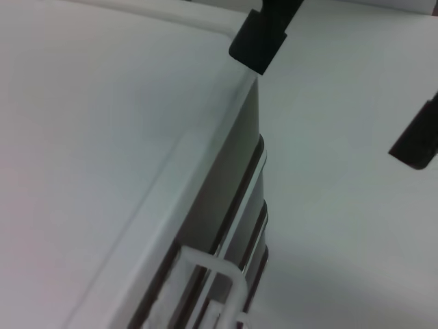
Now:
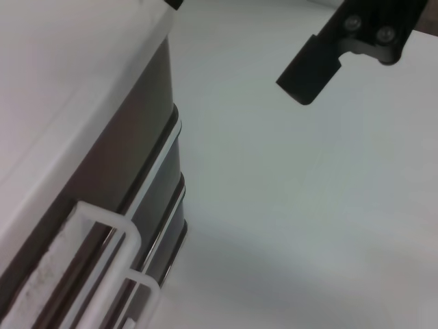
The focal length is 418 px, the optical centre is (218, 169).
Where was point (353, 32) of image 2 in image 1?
moved
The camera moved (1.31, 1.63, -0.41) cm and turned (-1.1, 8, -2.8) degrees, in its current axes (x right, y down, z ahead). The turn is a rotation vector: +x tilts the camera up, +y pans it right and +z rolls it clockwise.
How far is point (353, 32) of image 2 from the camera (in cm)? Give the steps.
Match in image 1: it moved, so can't triangulate
Depth by eye ≈ 9.7 cm
